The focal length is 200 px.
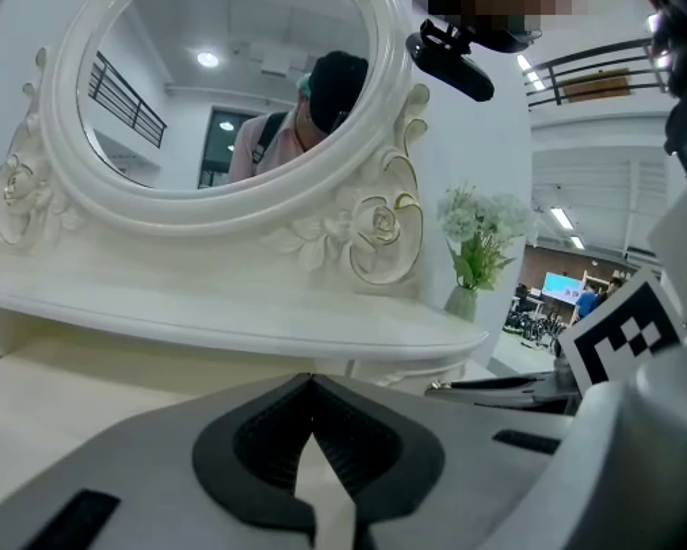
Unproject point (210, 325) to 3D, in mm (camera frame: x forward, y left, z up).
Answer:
(116, 87, -34)

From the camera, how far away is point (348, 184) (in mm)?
243

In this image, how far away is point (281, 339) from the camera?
12.7 cm

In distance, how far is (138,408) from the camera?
0.106m

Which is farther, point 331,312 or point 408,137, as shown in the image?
point 408,137

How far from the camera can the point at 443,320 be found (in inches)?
9.62

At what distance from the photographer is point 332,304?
224 mm

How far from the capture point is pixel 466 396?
163mm

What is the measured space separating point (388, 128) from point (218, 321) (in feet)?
0.959

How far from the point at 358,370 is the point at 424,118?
0.344 meters

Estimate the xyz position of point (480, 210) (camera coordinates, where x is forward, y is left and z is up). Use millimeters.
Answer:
(237, -176, 81)

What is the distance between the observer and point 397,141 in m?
0.252

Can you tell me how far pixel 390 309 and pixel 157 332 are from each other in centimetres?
23.0

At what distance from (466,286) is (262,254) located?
12.16 inches

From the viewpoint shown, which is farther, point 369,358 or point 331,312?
point 331,312

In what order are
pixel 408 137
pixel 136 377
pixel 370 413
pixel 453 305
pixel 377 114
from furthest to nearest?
pixel 453 305 → pixel 408 137 → pixel 377 114 → pixel 136 377 → pixel 370 413

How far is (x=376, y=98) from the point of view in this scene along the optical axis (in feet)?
0.710

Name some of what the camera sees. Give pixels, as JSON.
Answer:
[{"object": "oval mirror", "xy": [231, 64]}]
